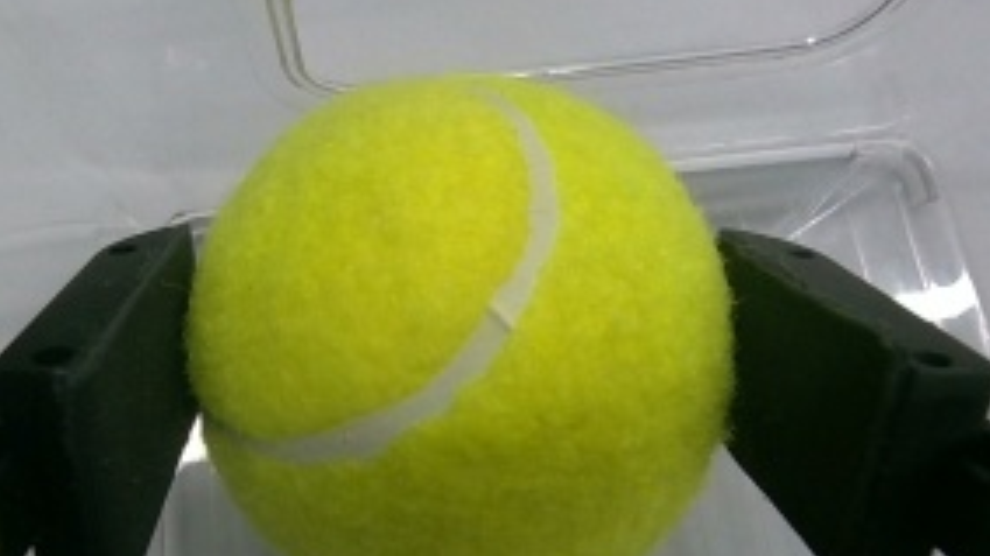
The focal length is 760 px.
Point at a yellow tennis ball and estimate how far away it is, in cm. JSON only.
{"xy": [456, 347], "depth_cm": 7.8}
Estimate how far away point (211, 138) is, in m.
0.16
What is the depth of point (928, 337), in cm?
7.8
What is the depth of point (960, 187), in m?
0.14
